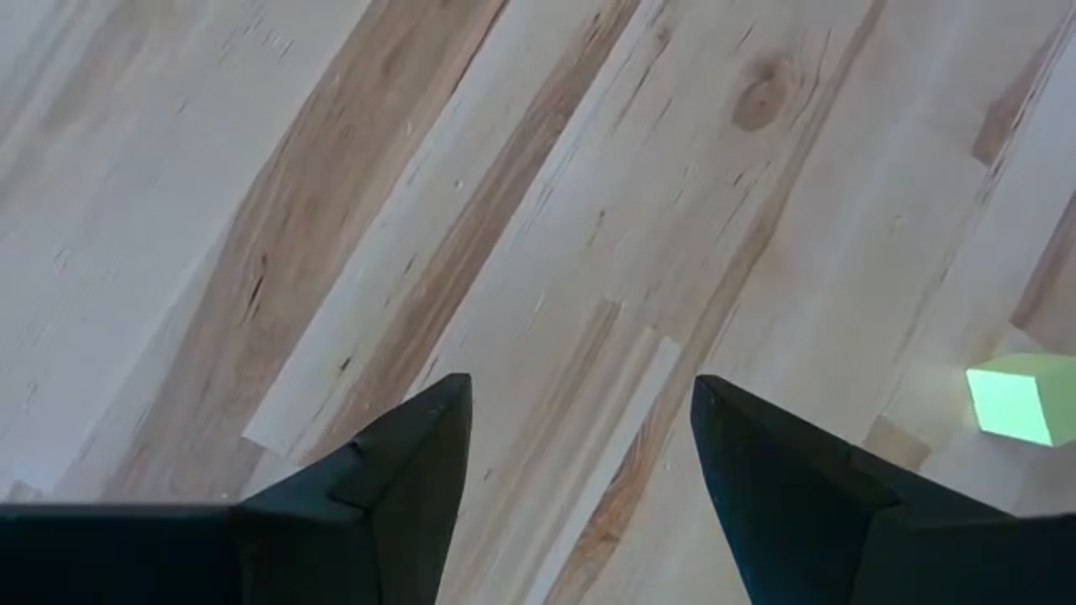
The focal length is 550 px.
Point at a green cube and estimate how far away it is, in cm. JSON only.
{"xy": [1021, 385], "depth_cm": 22.3}
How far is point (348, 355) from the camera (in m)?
0.202
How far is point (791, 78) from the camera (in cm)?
23.4
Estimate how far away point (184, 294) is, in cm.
19.4
